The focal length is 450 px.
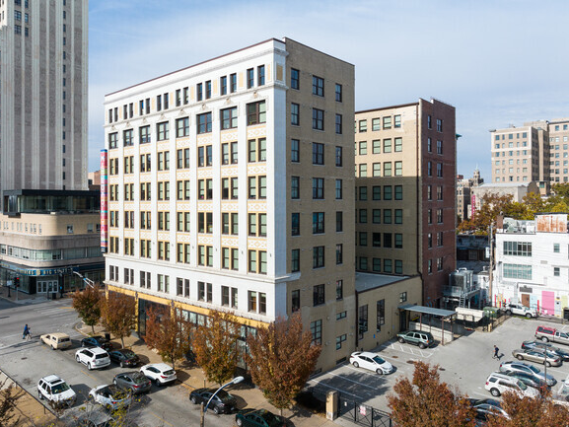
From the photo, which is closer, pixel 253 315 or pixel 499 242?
pixel 253 315

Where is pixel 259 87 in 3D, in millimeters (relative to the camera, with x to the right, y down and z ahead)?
(-2218, -11311, 39866)

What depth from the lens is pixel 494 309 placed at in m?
62.7

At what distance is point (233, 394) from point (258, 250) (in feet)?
40.4

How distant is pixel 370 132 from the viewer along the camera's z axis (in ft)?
209

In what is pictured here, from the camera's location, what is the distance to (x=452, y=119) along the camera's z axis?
6742 centimetres

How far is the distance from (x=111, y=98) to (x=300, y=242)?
111 ft

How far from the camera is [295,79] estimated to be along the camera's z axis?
135 feet

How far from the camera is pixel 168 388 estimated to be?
38.4m

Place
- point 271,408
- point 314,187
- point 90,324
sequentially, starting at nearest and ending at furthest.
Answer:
point 271,408
point 314,187
point 90,324

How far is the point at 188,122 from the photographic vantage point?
1861 inches

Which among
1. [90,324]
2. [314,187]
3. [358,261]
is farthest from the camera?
[358,261]

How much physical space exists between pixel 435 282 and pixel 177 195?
3819 centimetres

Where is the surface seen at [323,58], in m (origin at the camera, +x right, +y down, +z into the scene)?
(3.87, -15.25, 43.97)

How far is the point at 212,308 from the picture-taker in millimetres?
43797

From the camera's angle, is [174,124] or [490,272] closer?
[174,124]

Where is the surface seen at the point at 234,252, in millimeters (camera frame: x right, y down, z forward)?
(-4836, 3778, 42657)

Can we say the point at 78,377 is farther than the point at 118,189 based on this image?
No

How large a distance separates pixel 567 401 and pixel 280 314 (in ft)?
77.0

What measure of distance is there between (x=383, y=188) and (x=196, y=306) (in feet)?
102

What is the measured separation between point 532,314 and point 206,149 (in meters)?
52.0

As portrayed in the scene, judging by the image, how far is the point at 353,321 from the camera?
154 feet

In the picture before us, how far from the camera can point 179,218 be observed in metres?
48.5
